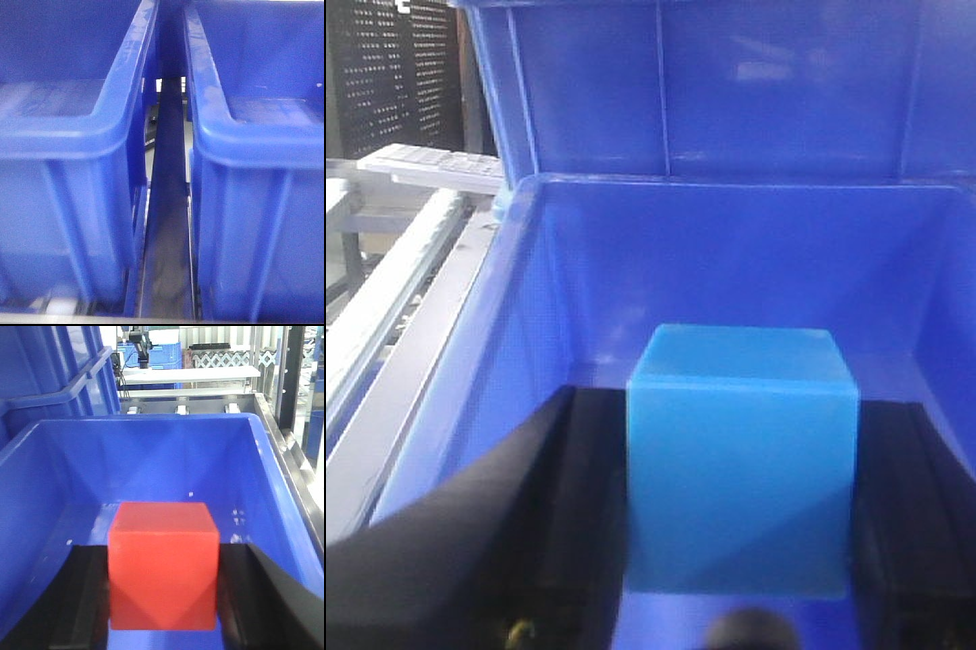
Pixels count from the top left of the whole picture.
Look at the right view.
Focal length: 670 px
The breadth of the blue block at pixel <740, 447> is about 3 centimetres.
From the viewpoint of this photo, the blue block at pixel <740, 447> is 10 centimetres away.
